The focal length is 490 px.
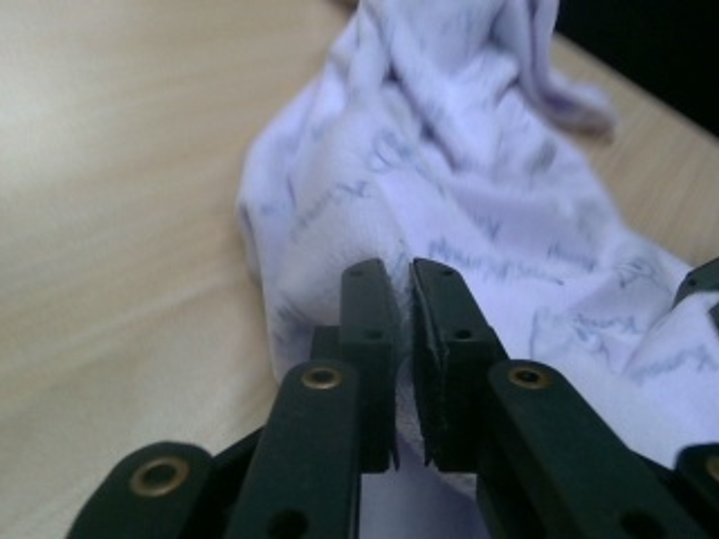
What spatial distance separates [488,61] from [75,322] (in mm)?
301

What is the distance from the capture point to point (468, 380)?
0.259ft

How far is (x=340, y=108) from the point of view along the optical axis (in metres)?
0.249

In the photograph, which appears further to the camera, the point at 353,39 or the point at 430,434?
the point at 353,39

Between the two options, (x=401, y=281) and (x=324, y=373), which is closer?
(x=324, y=373)

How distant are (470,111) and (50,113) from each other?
219 millimetres

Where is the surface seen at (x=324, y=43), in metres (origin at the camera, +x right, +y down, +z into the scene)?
(-0.024, -0.153, 0.328)

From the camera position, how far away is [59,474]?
122mm

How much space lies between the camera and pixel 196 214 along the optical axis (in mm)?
193

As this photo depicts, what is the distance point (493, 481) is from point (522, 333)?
0.105 meters

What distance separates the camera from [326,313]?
0.133 m

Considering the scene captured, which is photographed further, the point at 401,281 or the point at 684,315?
the point at 684,315

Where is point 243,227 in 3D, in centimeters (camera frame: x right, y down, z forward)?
(-4.4, -1.6, 18.6)

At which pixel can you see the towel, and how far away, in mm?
(457, 225), 195 mm

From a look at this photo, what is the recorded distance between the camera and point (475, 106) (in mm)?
299

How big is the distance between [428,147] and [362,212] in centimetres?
13.6

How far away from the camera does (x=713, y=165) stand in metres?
0.443

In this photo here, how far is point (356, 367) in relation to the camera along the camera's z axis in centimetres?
7.9
